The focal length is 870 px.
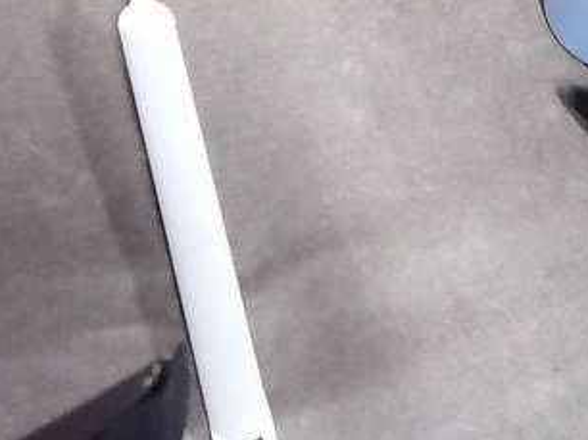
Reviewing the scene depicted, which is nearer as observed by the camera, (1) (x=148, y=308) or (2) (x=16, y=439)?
(2) (x=16, y=439)

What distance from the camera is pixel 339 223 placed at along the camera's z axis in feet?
1.074

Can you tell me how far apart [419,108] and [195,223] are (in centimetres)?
11.3

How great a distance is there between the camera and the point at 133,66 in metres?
0.311

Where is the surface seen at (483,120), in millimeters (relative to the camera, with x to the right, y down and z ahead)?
(79, -42, 360)

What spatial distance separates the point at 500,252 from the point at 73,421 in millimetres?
266

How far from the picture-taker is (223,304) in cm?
29.0

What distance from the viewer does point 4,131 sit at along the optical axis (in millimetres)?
316

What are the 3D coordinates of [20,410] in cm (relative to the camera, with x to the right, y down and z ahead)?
(-8.1, 5.7, 28.1)

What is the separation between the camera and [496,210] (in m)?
0.344

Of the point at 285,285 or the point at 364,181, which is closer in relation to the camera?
the point at 285,285

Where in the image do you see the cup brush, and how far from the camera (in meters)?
(179, 221), 0.296 meters

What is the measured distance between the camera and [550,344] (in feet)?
1.069

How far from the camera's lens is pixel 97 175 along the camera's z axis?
31.6 cm

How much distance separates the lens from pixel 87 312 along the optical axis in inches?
11.70

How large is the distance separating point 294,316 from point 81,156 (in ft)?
0.303

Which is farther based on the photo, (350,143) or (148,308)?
(350,143)

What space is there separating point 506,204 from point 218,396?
13.9 centimetres
